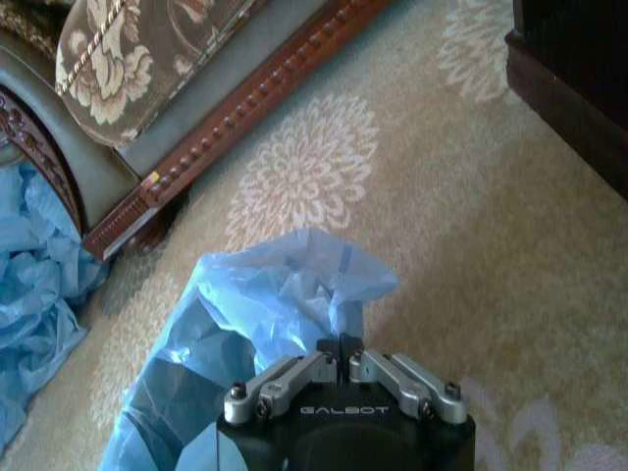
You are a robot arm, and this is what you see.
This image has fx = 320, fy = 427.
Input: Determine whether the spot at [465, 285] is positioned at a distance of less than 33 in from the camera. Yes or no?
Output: Yes.
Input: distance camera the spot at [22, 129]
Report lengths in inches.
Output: Roughly 30.4 in.
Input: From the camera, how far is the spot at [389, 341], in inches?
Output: Roughly 19.1 in.
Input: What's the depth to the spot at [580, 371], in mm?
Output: Roughly 354 mm.
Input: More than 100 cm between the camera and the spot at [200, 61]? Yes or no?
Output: No.
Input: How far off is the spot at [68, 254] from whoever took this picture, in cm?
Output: Roughly 108.6 cm.
